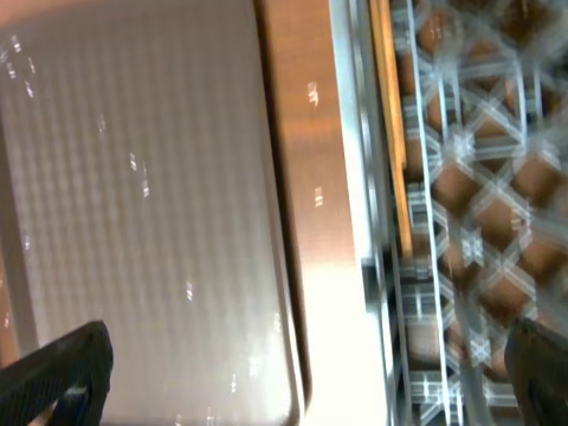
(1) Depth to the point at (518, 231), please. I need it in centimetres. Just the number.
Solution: 25.3
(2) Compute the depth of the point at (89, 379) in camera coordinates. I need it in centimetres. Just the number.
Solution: 8.8
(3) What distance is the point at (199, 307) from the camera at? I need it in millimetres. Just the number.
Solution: 349
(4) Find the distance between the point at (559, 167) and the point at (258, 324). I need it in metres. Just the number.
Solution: 0.257
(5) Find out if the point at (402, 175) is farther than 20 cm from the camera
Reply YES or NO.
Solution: YES
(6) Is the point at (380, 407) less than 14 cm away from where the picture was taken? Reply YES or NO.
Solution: NO
